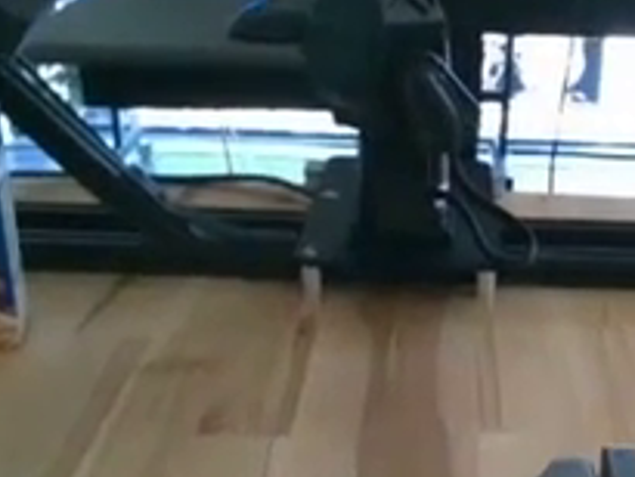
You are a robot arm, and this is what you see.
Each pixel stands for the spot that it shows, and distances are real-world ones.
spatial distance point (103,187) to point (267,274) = 4 inches
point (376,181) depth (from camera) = 25 inches
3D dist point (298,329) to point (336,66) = 6 inches
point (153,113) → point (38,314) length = 19 inches
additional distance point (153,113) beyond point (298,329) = 19 inches
